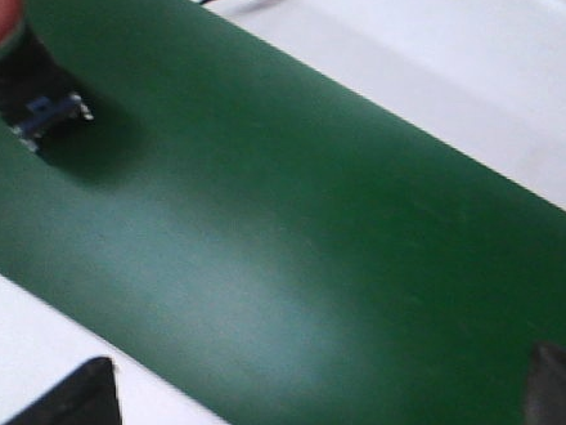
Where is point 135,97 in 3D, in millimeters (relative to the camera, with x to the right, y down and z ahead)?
(-64, -50, 283)

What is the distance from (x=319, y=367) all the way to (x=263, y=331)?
0.087ft

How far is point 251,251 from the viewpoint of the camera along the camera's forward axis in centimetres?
26.2

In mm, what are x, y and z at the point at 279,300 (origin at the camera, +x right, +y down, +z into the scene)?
(-1, 36, 256)

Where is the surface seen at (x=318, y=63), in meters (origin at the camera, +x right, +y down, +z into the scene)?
(0.020, -0.085, 0.365)

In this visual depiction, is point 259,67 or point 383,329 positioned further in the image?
point 259,67

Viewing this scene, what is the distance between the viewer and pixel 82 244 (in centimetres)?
26.3

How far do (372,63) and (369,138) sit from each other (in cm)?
10.4

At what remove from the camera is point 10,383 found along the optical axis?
1.028ft

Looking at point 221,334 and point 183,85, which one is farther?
point 183,85

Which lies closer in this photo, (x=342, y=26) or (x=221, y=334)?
(x=221, y=334)

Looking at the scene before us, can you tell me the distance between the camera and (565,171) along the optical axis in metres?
0.34

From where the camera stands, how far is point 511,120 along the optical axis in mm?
354

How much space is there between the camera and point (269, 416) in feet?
0.80

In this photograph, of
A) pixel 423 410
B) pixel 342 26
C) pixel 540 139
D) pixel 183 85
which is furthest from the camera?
pixel 342 26

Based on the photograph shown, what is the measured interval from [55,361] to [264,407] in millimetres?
127

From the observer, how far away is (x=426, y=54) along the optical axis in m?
0.37

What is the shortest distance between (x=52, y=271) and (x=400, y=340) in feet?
0.47

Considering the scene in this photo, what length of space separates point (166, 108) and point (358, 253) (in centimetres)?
10.5

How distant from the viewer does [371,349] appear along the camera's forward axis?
250 millimetres

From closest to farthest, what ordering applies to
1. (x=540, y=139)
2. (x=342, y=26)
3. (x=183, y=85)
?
(x=183, y=85) → (x=540, y=139) → (x=342, y=26)

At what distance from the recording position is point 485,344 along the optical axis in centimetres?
25.0
